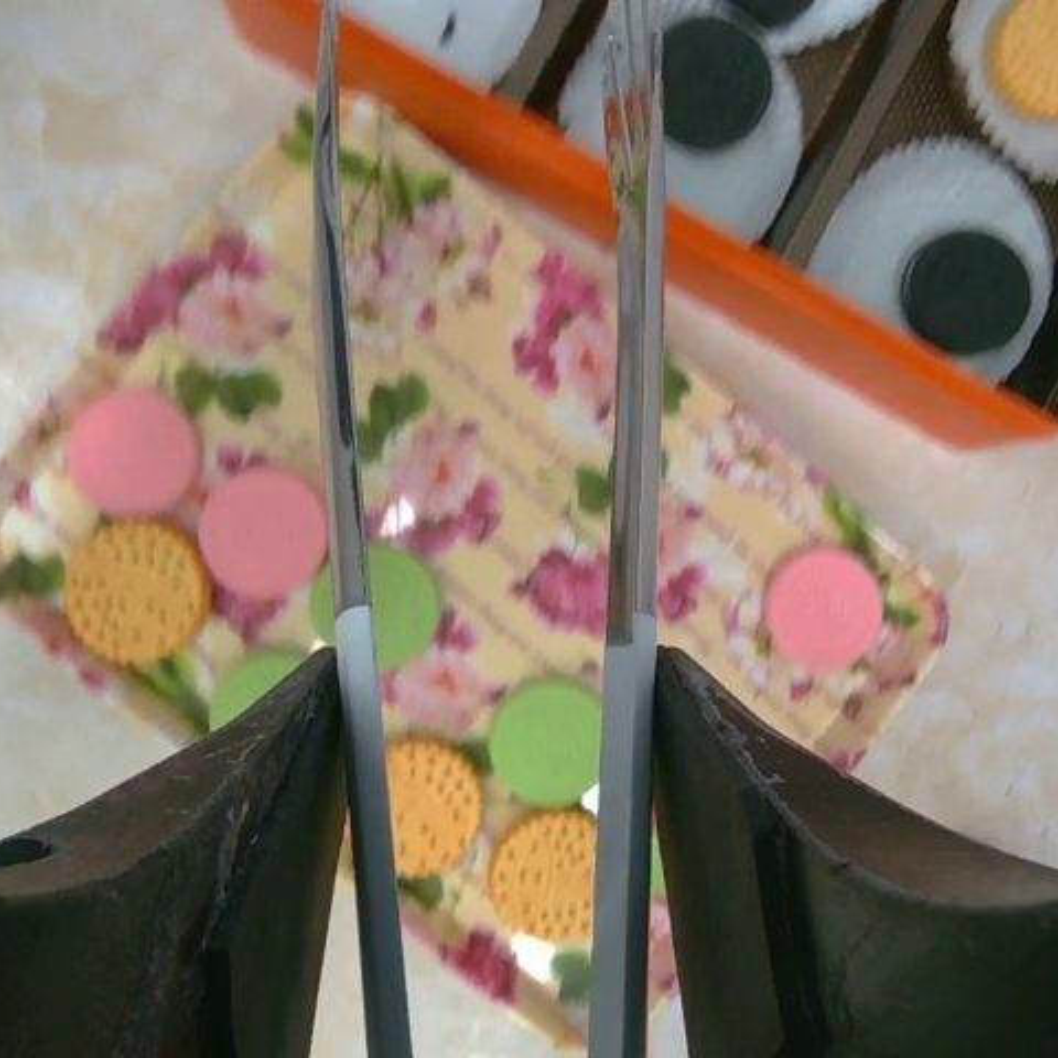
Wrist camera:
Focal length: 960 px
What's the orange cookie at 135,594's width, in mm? around 49mm
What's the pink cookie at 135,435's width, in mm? around 44mm
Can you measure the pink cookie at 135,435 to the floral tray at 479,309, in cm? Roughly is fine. around 13cm
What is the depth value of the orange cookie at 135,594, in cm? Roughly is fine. around 32cm
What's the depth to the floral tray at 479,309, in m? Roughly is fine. around 0.34m
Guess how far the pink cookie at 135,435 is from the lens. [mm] around 324mm
